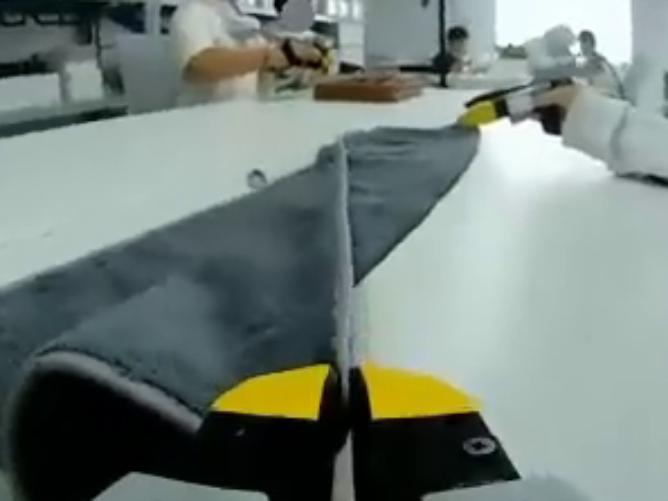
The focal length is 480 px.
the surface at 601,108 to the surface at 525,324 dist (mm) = 410
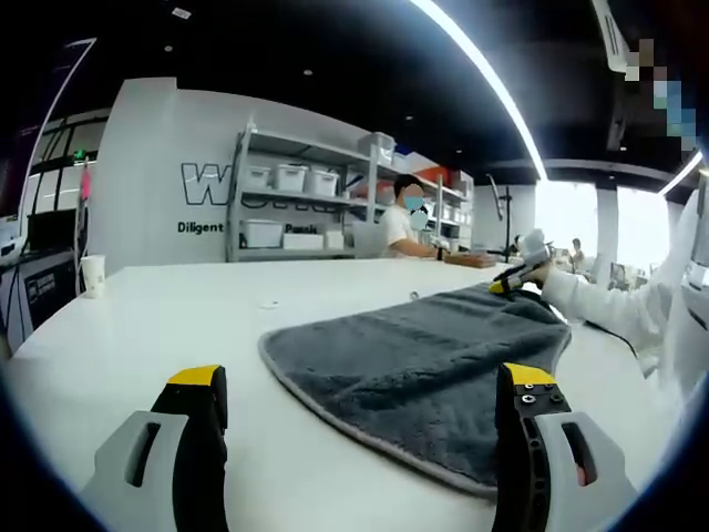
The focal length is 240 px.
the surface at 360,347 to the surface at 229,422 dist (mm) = 167
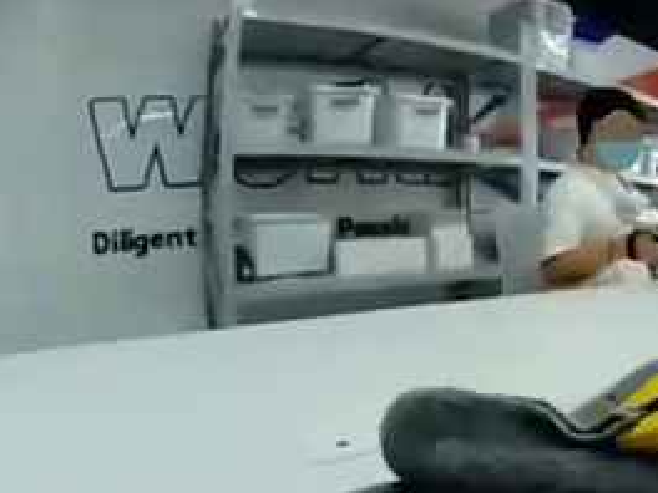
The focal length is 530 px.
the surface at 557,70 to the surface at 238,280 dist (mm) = 2043
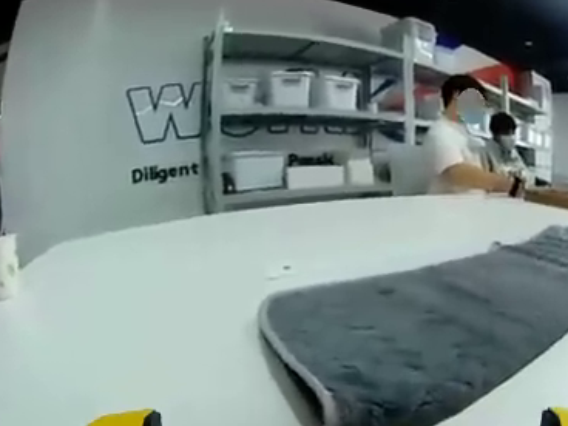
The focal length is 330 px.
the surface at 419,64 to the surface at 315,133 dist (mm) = 1121
